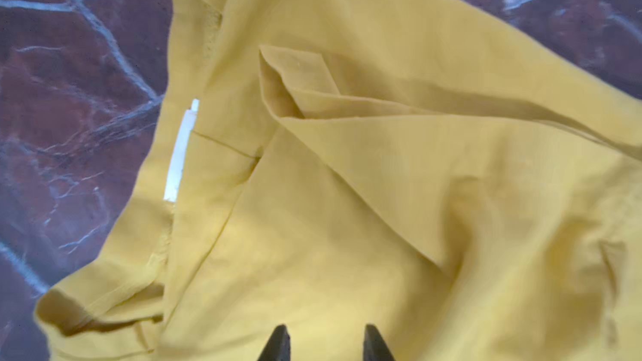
To move the cloth located at 425,183 away from the middle of the image, do I slide it left or right?
Answer: right
Scanning sideways across the image, starting from which edge, right or left, would the cloth located at 425,183 turn up sooner?
Answer: right
